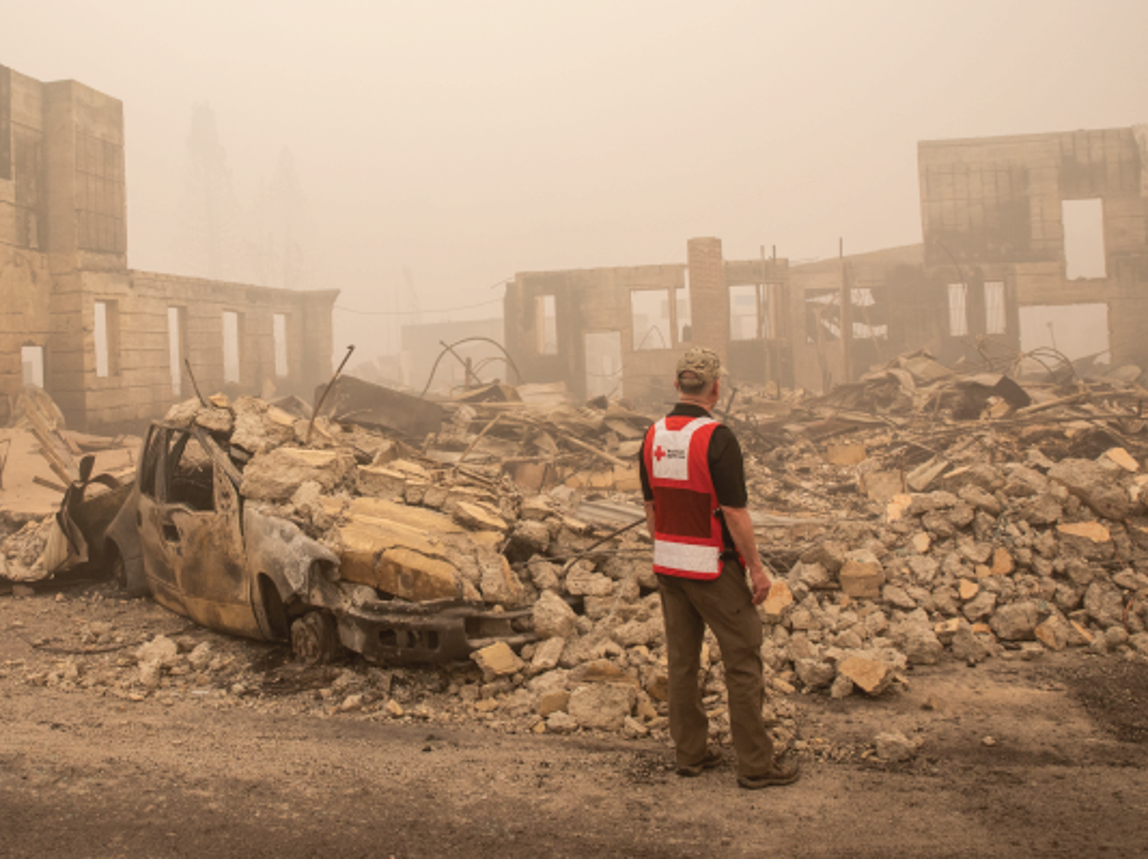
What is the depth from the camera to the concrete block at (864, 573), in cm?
512.5
